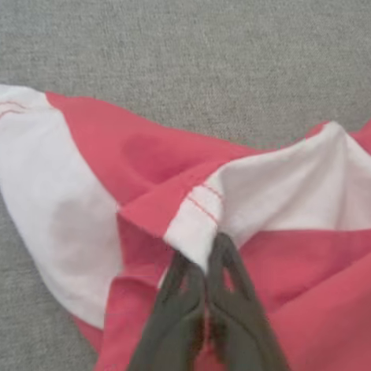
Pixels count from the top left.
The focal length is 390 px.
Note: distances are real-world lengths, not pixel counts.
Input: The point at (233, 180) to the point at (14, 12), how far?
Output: Approx. 12.1 centimetres
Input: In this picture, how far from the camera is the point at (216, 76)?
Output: Approx. 16.9 centimetres
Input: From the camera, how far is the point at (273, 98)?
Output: Approx. 17.1 centimetres
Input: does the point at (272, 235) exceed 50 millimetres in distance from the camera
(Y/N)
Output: Y
